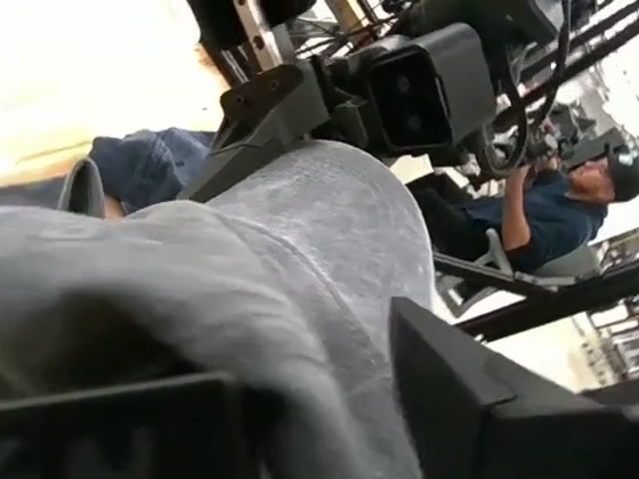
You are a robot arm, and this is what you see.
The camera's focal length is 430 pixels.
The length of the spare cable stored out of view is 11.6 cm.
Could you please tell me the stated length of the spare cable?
11.6 cm

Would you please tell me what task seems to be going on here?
The robot seems to be handling a piece of grey fabric.

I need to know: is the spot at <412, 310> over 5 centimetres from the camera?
Yes.

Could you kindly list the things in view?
Grey fabric, dark blue cloth, black robotic equipment, cables, a seated person, a cap and a chair.

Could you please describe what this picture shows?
A tilted close-up view shows grey fabric near dark gripper parts, with black robotic equipment above it and a person in a dark cap and navy shirt seated in the background.

